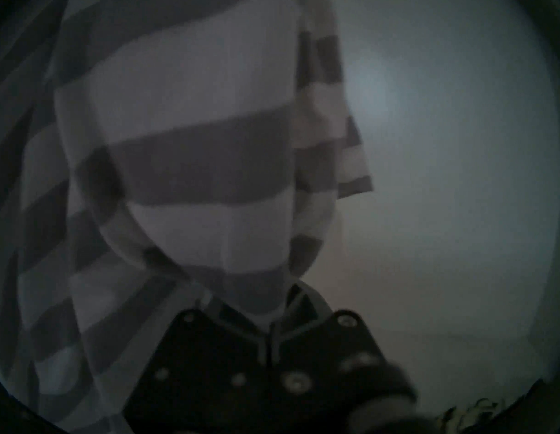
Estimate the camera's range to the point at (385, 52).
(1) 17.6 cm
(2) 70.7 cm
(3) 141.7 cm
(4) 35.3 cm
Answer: (4) 35.3 cm
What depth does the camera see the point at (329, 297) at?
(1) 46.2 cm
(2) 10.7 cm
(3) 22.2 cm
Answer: (1) 46.2 cm
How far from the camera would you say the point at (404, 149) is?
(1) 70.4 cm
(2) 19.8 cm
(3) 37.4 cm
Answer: (3) 37.4 cm
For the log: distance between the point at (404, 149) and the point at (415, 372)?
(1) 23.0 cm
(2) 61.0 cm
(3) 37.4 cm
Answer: (3) 37.4 cm
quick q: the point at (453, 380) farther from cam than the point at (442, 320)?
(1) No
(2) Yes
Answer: (1) No
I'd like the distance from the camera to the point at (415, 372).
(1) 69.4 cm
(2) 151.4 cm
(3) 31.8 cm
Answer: (3) 31.8 cm
